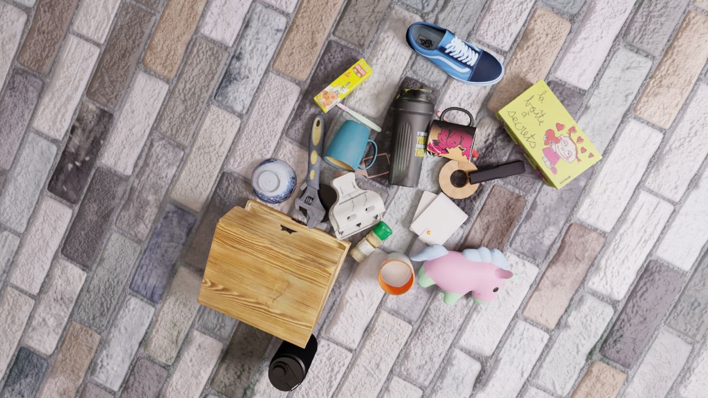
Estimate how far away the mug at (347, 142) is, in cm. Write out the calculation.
Edge pixels: (364, 124), (344, 169)
True span across the line of sight ~ 11.5 cm
Span in the image = sqrt((364 - 344)**2 + (169 - 124)**2) = 49 px
Focal length ~ 510 px
Distance = focal length * true span / span in the image = 510 * 11.5 / 49 = 119.7 cm
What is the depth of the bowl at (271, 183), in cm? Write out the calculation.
Edge pixels: (251, 181), (296, 181)
True span across the line of sight ~ 11.0 cm
Span in the image = 296 - 251 = 45 px
Distance = focal length * true span / span in the image = 510 * 11.0 / 45 = 124.7 cm
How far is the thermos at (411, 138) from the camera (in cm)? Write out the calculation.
Edge pixels: (414, 88), (408, 187)
True span across the line of sight ~ 22.7 cm
Span in the image = sqrt((414 - 408)**2 + (187 - 88)**2) = 99 px
Distance = focal length * true span / span in the image = 510 * 22.7 / 99 = 116.9 cm
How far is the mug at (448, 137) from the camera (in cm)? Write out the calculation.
Edge pixels: (458, 107), (447, 158)
True span across the line of sight ~ 11.8 cm
Span in the image = sqrt((458 - 447)**2 + (158 - 107)**2) = 52 px
Distance = focal length * true span / span in the image = 510 * 11.8 / 52 = 115.7 cm
